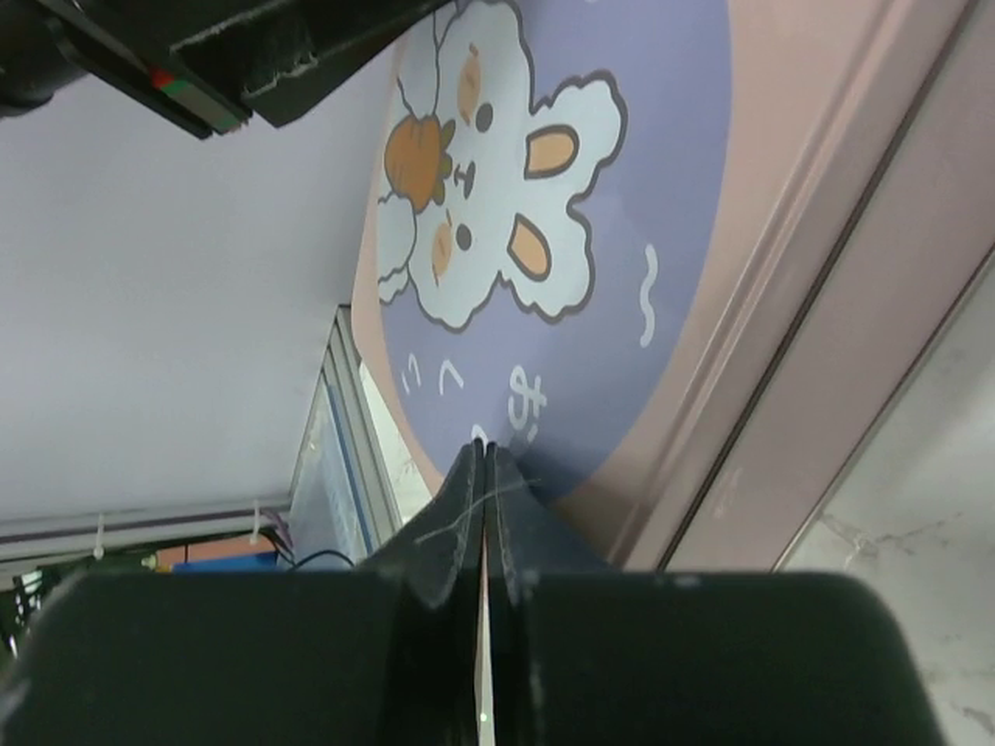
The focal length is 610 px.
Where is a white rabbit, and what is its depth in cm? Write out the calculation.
Pixel: (488, 167)
Opposite edges: (465, 325), (523, 42)
Span in pixels = sqrt((523 - 465)^2 + (325 - 42)^2) = 289 px
Physical span: about 7.0 cm
Depth = focal length * physical span / span in pixels = 610 * 7.0 / 289 = 14.8 cm
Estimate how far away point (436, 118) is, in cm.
18.0
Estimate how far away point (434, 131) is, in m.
0.181
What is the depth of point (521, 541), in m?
0.086
